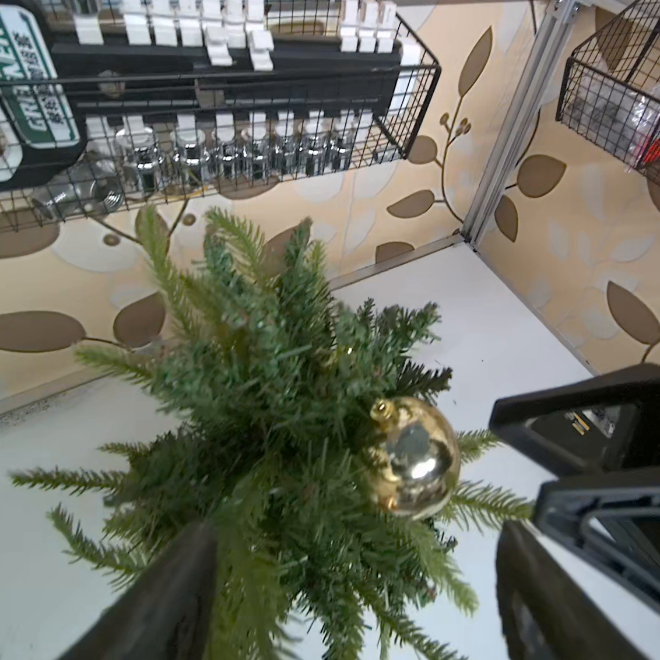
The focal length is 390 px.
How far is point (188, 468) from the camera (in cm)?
18.0
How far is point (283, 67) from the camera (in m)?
0.263
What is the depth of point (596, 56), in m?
0.528
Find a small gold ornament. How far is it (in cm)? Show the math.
Location: (414, 456)
Opposite edges: (373, 458), (460, 457)
Span in pixels = √((460 - 373)² + (458 - 457)²) = 87 px
Physical span ≈ 4.5 cm
Distance = focal length × physical span / span in pixels = 390 × 4.5 / 87 = 20.2 cm
